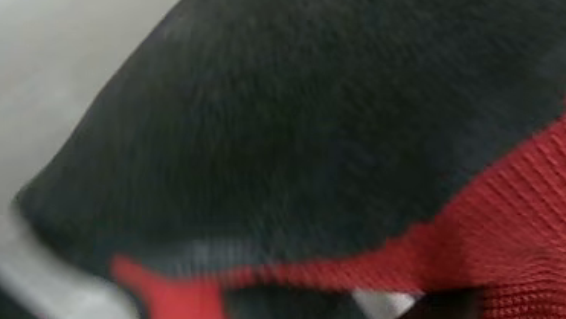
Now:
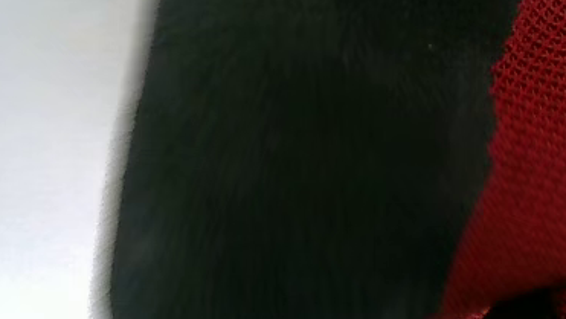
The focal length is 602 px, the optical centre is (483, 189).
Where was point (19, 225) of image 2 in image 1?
out of view
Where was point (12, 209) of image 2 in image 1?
out of view
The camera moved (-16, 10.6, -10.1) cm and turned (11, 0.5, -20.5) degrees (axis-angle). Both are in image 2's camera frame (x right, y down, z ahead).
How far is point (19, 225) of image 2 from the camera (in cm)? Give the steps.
Same point in image 1: out of view, so can't triangulate
Depth by eye ≈ 22.7 cm
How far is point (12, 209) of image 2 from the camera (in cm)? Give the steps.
Same point in image 1: out of view, so can't triangulate
Depth by eye ≈ 22.5 cm
